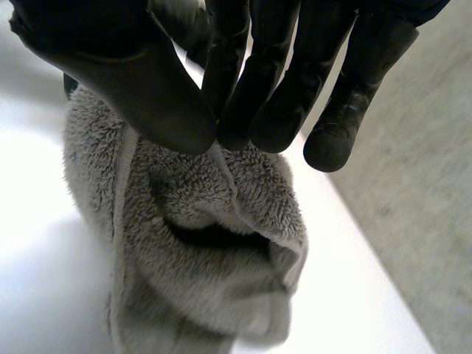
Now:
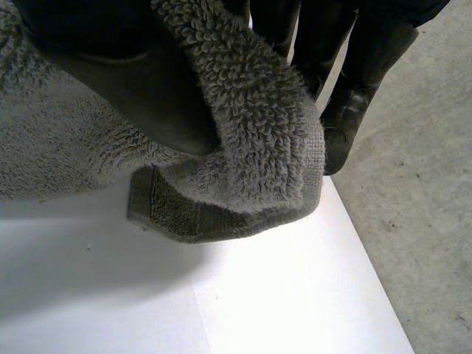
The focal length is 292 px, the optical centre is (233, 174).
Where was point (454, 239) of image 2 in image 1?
[446, 217]
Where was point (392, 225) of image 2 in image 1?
[387, 210]
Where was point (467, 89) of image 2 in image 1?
[441, 72]
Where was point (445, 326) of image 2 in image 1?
[447, 302]
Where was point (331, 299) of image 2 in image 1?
[320, 283]
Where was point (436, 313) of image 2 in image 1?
[438, 291]
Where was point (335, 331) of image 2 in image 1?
[324, 311]
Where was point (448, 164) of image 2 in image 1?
[431, 145]
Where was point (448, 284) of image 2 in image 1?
[445, 261]
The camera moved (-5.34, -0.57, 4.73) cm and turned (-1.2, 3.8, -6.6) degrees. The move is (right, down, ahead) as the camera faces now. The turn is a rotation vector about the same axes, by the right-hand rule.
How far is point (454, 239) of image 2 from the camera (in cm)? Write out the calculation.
Same point in image 1: (446, 217)
Lens distortion: small
Corrected for the turn = (446, 217) rotated by (1.2, -3.8, 6.6) degrees = (411, 231)
Parallax in x = 411 - 454 = -43 px
Pixels from centre = 411 - 233 = 178 px
Depth = (focal length * move right - pixels from centre * move ahead) / parallax = (292 * (-5.34) - 178 * 4.73) / (-43) = (-1559.28 - 841.94) / (-43) = -2401.22 / (-43) = 55.8 cm
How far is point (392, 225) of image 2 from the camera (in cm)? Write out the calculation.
Same point in image 1: (387, 210)
Lens distortion: small
Corrected for the turn = (387, 210) rotated by (1.2, -3.8, 6.6) degrees = (358, 219)
Parallax in x = 358 - 392 = -34 px
Pixels from centre = 358 - 233 = 125 px
Depth = (focal length * move right - pixels from centre * move ahead) / parallax = (292 * (-5.34) - 125 * 4.73) / (-34) = (-1559.28 - 591.25) / (-34) = -2150.53 / (-34) = 63.3 cm
